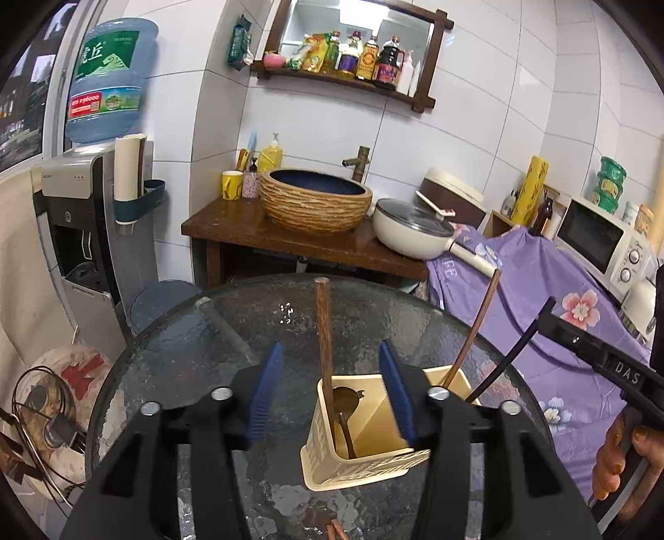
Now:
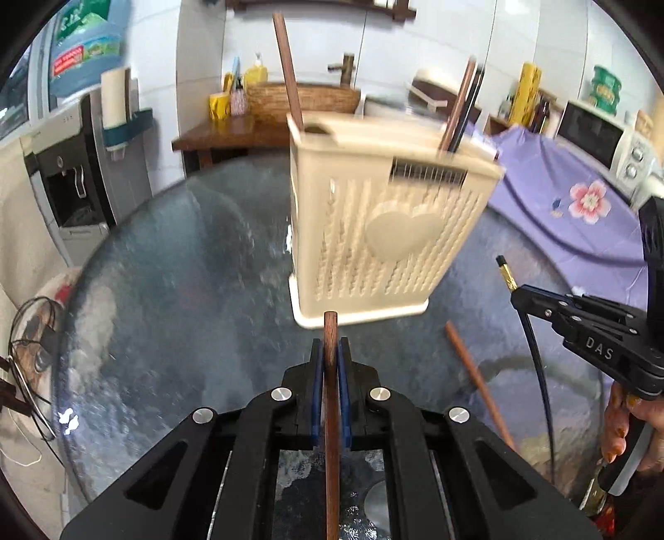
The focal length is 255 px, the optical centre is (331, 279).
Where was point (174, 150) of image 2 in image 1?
[183, 234]
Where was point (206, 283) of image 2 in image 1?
hidden
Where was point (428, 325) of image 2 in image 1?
[407, 482]
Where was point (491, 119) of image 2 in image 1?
[493, 215]
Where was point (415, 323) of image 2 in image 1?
[397, 482]
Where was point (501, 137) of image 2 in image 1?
[502, 239]
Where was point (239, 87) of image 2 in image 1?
[252, 169]
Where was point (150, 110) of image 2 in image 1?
[162, 183]
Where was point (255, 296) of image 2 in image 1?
[273, 460]
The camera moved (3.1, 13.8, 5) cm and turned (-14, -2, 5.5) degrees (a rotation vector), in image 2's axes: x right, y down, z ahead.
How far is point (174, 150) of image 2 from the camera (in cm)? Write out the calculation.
Same point in image 1: (183, 234)
Lens distortion: too large to triangulate
Depth ≈ 60.9 cm
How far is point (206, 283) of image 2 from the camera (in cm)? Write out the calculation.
Same point in image 1: hidden, so can't triangulate
Depth ≈ 24.0 cm
